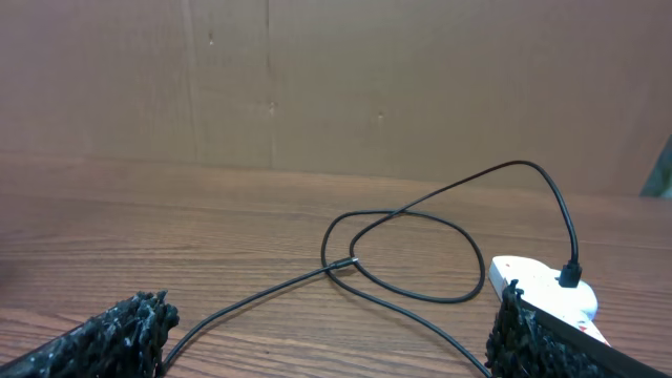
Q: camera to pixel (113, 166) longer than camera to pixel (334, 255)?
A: Yes
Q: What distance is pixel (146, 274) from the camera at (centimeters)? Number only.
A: 37
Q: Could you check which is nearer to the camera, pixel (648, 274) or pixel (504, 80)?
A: pixel (648, 274)
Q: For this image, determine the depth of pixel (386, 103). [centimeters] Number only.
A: 58
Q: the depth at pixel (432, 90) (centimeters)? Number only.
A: 57
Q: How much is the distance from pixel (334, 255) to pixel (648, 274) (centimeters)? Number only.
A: 38
